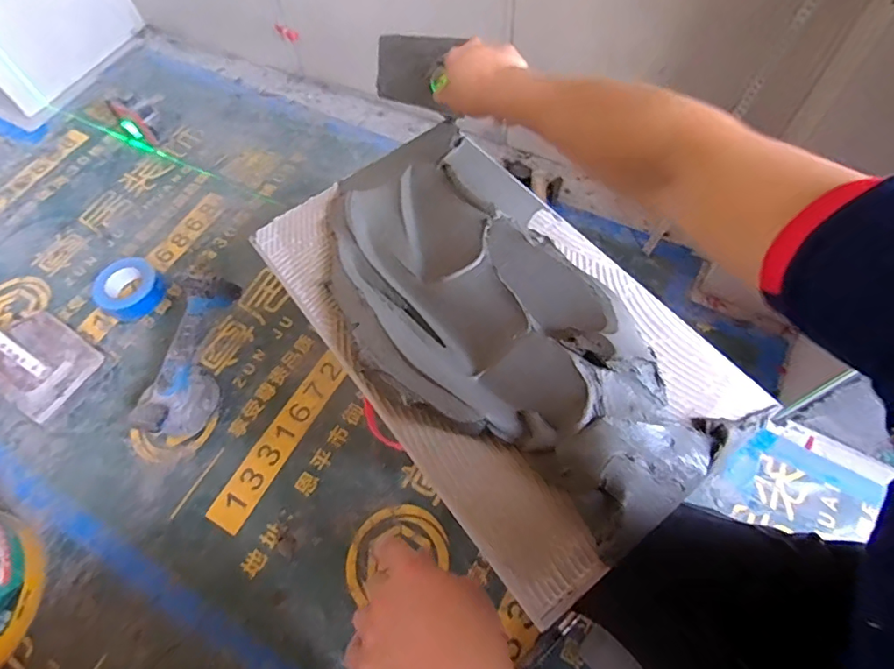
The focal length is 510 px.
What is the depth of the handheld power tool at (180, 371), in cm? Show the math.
Edges: (222, 279), (163, 437)
True span across the line of sight ≈ 30.4 cm
Span in pixels = √((222 - 163)² + (437 - 279)²) = 169 px
Depth = focal length × true span / span in pixels = 510 × 30.4 / 169 = 91.7 cm
